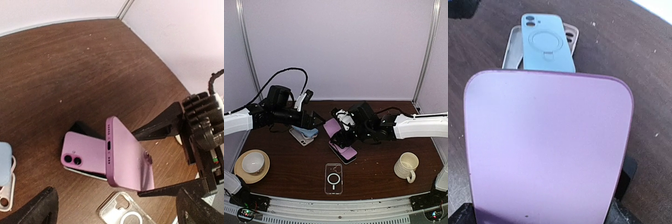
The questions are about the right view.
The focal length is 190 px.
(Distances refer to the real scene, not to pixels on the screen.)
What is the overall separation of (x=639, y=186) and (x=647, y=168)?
0.029m

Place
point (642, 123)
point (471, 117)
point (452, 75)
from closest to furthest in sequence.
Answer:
point (471, 117) → point (642, 123) → point (452, 75)

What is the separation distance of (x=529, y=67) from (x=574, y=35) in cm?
14.0

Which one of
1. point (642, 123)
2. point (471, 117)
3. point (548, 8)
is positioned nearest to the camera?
point (471, 117)

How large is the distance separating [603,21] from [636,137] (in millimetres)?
258

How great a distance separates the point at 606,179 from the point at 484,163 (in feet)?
0.181

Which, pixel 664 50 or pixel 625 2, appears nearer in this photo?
pixel 664 50

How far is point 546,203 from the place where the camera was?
0.265ft

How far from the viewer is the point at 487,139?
73mm

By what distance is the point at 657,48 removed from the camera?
13.42 inches

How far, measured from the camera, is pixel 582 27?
35.7cm

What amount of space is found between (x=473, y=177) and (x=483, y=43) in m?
0.328

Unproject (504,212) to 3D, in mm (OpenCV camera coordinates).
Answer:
(-26, 51, 81)

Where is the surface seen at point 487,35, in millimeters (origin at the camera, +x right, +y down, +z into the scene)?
(-148, -162, 347)

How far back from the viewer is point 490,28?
356 mm

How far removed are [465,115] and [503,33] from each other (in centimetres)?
32.9

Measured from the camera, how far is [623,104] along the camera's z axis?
7.4 centimetres

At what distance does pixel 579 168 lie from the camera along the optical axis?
7.8 cm

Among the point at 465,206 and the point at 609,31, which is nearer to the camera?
the point at 465,206

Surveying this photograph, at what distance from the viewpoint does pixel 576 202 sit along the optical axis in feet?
0.268

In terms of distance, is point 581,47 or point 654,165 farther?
point 581,47

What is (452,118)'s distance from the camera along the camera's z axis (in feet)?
0.872

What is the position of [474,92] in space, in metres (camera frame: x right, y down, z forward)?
(-0.034, -0.008, 0.069)
